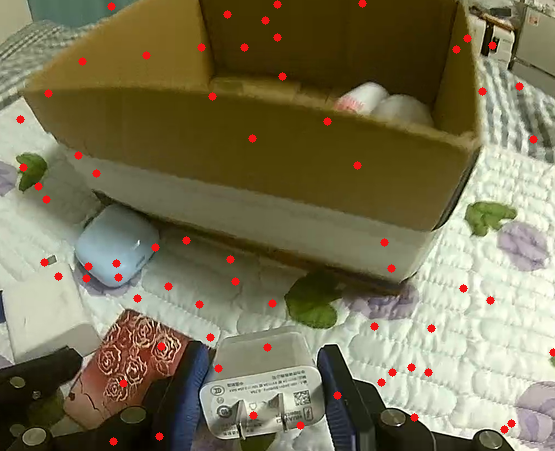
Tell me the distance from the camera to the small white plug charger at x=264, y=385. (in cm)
9.2
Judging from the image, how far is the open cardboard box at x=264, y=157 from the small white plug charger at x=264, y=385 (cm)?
7.7
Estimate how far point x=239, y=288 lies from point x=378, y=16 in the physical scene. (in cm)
21.8
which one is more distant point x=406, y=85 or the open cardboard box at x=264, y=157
point x=406, y=85
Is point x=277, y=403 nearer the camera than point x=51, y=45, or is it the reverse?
point x=277, y=403
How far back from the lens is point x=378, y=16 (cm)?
21.3
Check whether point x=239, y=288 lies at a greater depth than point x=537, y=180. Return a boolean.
False
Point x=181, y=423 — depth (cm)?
7.0
